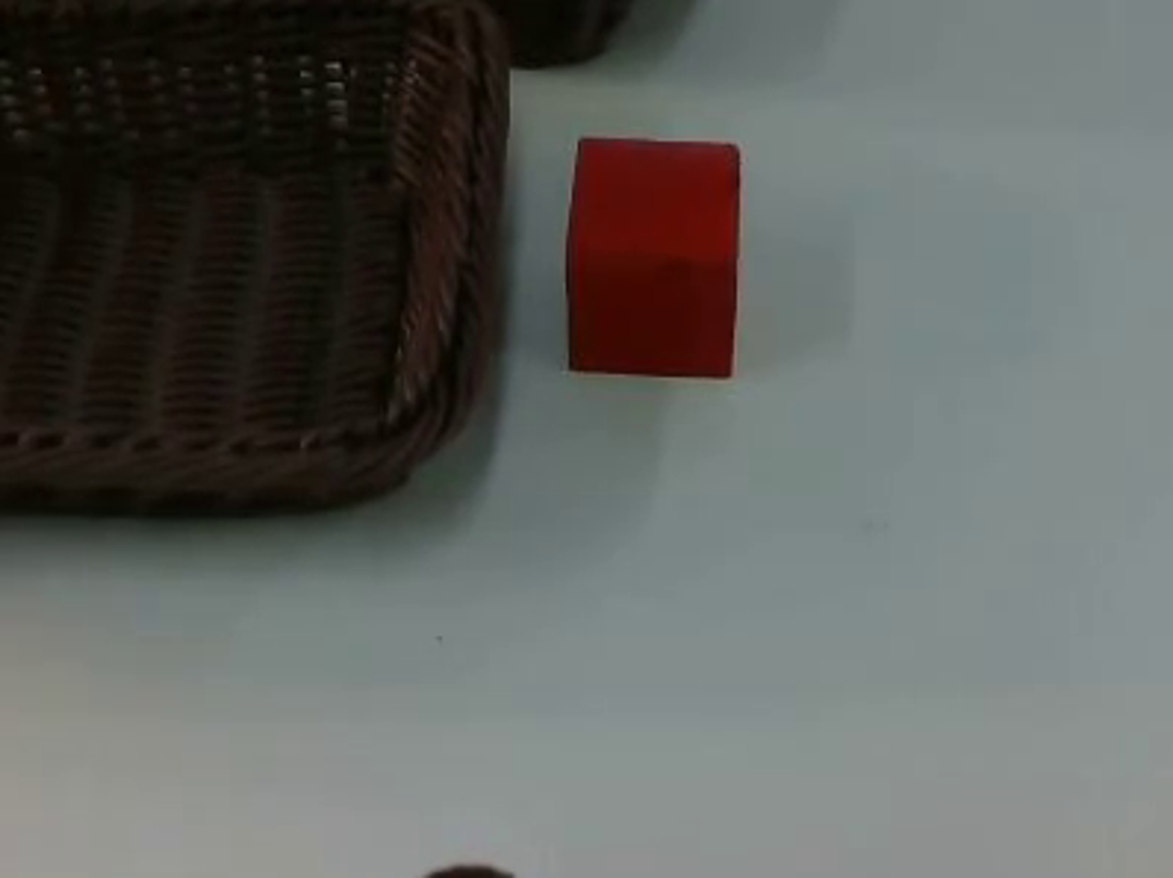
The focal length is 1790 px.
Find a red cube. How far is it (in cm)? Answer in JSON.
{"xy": [655, 204], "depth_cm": 49.7}
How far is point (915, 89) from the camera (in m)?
0.607
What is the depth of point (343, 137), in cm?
56.3
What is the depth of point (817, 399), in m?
0.517
